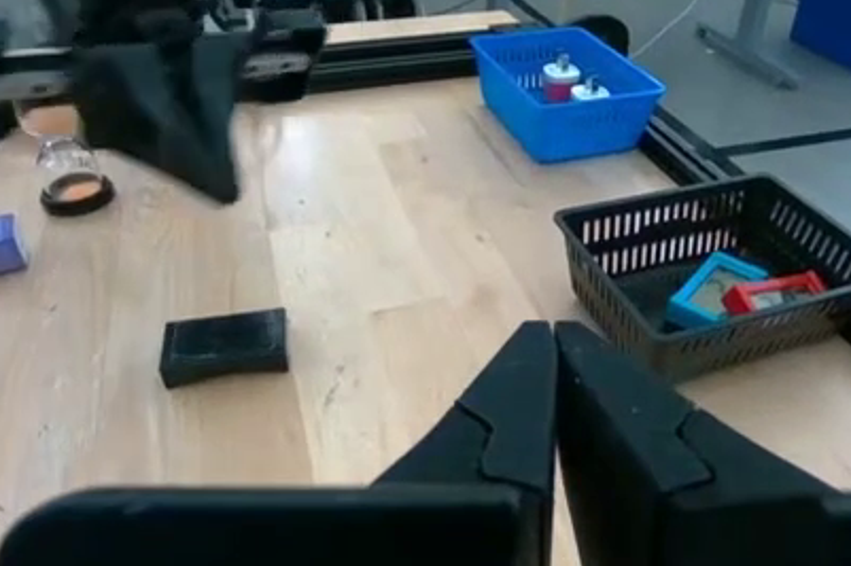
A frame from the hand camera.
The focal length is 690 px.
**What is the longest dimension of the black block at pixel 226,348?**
62 millimetres

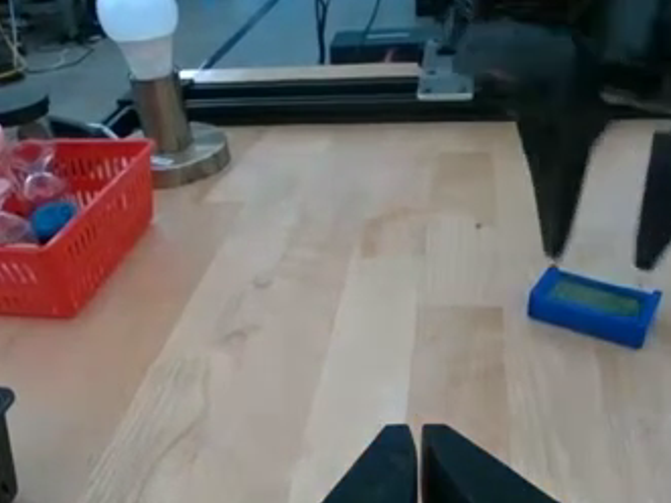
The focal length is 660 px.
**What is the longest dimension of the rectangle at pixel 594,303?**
63 millimetres

